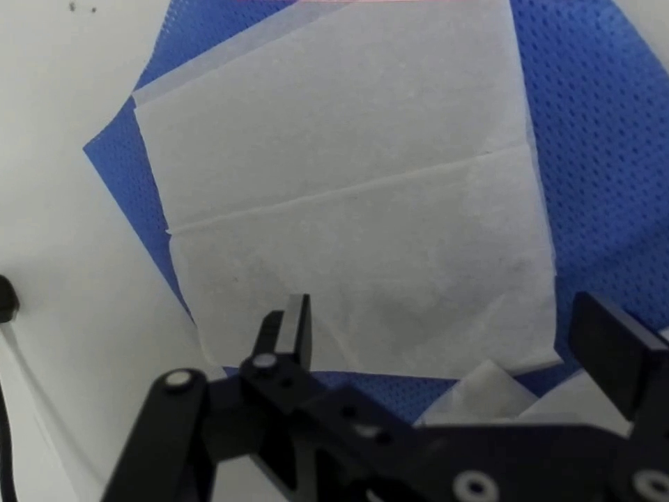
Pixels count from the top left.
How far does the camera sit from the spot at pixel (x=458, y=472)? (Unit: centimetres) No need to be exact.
About 7 centimetres.

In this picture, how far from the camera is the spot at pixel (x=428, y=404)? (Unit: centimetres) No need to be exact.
Estimated at 21 centimetres.

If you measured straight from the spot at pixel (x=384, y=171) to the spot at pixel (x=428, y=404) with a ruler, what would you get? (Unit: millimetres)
Somewhere around 101 millimetres.

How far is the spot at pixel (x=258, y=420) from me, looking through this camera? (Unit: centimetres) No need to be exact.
The camera is 11 centimetres from the spot at pixel (x=258, y=420).

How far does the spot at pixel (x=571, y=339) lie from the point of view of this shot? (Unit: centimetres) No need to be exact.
Close to 16 centimetres.

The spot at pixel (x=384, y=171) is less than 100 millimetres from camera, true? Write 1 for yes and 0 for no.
0

